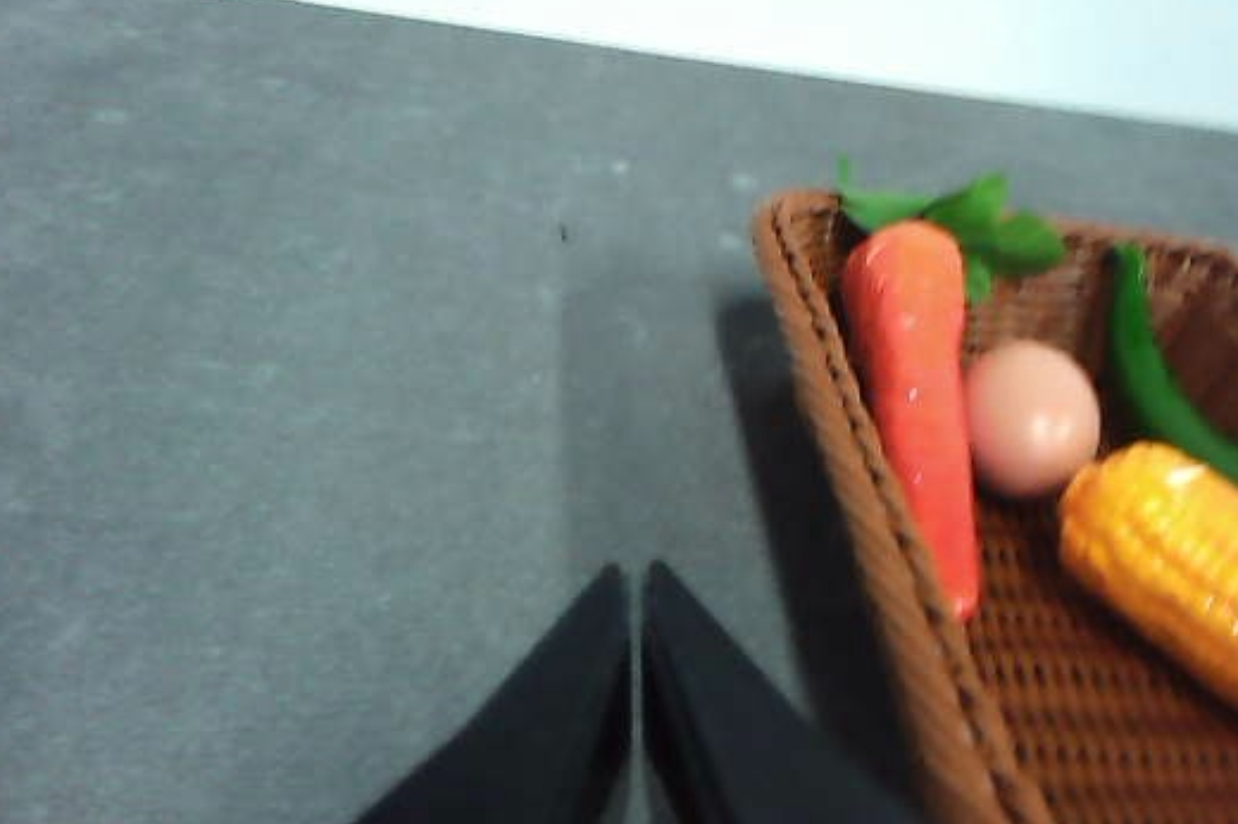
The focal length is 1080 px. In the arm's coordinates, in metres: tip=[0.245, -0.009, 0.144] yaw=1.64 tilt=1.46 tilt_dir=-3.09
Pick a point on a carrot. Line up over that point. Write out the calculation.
Carrot: at (901, 282)
Going straight down, the gripper lands: below the picture
Offset right in the picture ≈ 0.091 m
Offset up in the picture ≈ 0.219 m
Picture right, in the arm's axes = (cos(yaw), sin(yaw)) = (cos(1.64), sin(1.64)) = (-0.069, 0.998)
Picture up, in the arm's axes = (-sin(yaw), cos(yaw)) = (-0.998, -0.069)
Move = offset right * picture right + offset up * picture up = 0.091 * (-0.069, 0.998) + 0.219 * (-0.998, -0.069) = (-0.225, 0.076) m
Goal = tip + move = (0.245, -0.009) + (-0.225, 0.076) = (0.020, 0.067) m
Distance to move = sqrt((-0.225)^2 + 0.076^2) = 0.237 m
Lined up already (within 0.02 m)? 0.237 >= 0.02, so no
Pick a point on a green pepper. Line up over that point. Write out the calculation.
Green pepper: at (1160, 408)
Going straight down, the gripper lands: below the picture
Offset right in the picture ≈ 0.185 m
Offset up in the picture ≈ 0.212 m
Picture right, in the arm's axes = (cos(yaw), sin(yaw)) = (cos(1.64), sin(1.64)) = (-0.069, 0.998)
Picture up, in the arm's axes = (-sin(yaw), cos(yaw)) = (-0.998, -0.069)
Move = offset right * picture right + offset up * picture up = 0.185 * (-0.069, 0.998) + 0.212 * (-0.998, -0.069) = (-0.224, 0.170) m
Goal = tip + move = (0.245, -0.009) + (-0.224, 0.170) = (0.021, 0.161) m
Distance to move = sqrt((-0.224)^2 + 0.170^2) = 0.281 m
Lined up already (within 0.02 m)? 0.281 >= 0.02, so no
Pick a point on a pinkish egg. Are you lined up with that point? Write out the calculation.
Pinkish egg: at (1034, 408)
Going straight down, the gripper lands: below the picture
Offset right in the picture ≈ 0.129 m
Offset up in the picture ≈ 0.183 m
Picture right, in the arm's axes = (cos(yaw), sin(yaw)) = (cos(1.64), sin(1.64)) = (-0.069, 0.998)
Picture up, in the arm's axes = (-sin(yaw), cos(yaw)) = (-0.998, -0.069)
Move = offset right * picture right + offset up * picture up = 0.129 * (-0.069, 0.998) + 0.183 * (-0.998, -0.069) = (-0.192, 0.116) m
Goal = tip + move = (0.245, -0.009) + (-0.192, 0.116) = (0.053, 0.107) m
Distance to move = sqrt((-0.192)^2 + 0.116^2) = 0.224 m
Lined up (within 0.02 m)? 0.224 >= 0.02, so no
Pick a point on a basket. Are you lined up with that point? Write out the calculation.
Basket: at (1082, 765)
Going straight down, the gripper lands: below the picture
Offset right in the picture ≈ 0.123 m
Offset up in the picture ≈ 0.089 m
Picture right, in the arm's axes = (cos(yaw), sin(yaw)) = (cos(1.64), sin(1.64)) = (-0.069, 0.998)
Picture up, in the arm's axes = (-sin(yaw), cos(yaw)) = (-0.998, -0.069)
Move = offset right * picture right + offset up * picture up = 0.123 * (-0.069, 0.998) + 0.089 * (-0.998, -0.069) = (-0.097, 0.117) m
Goal = tip + move = (0.245, -0.009) + (-0.097, 0.117) = (0.148, 0.108) m
Distance to move = sqrt((-0.097)^2 + 0.117^2) = 0.152 m
Lined up (within 0.02 m)? 0.152 >= 0.02, so no
